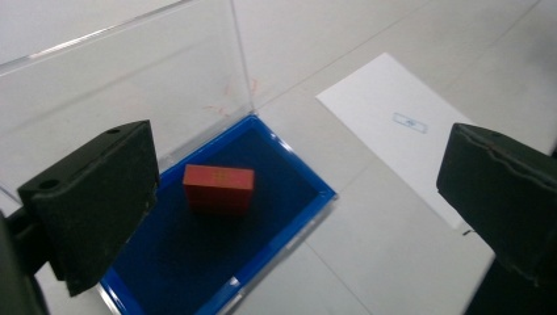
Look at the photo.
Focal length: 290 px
Guess how far pixel <511, 91> is from the lens. Tell me briefly.

It's 302mm away.

Estimate how far from the lens pixel <139, 240> is. Tell me briefly.

I'd estimate 155mm.

If you measured from the camera, would pixel <238, 194> or pixel <534, 64> be closer? Tell me briefly.

pixel <238, 194>

